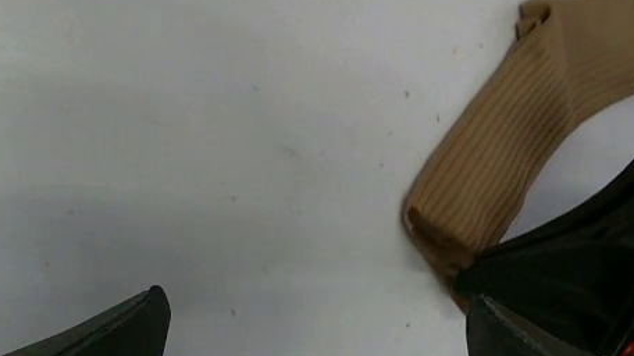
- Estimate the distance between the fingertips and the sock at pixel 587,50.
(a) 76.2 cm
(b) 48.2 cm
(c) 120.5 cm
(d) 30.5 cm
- (d)
